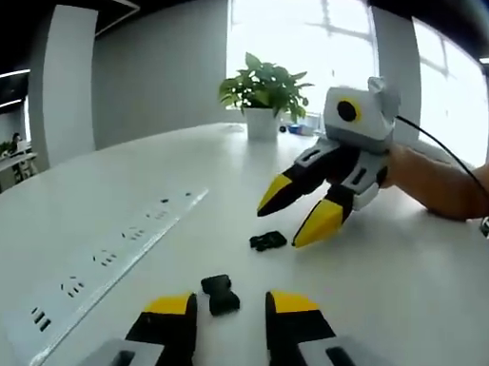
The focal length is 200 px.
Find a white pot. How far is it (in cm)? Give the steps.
Pixel: (262, 123)
Opposite edges: (247, 124), (279, 124)
Size in the image = 279 - 247 = 32 px
Physical size ≈ 12.8 cm
Depth = focal length · physical size / size in the image = 200 · 12.8 / 32 = 80.0 cm
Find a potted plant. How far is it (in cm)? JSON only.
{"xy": [264, 89], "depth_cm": 63.5}
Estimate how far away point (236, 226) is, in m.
0.206
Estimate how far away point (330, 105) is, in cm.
15.9
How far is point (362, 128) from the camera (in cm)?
14.1
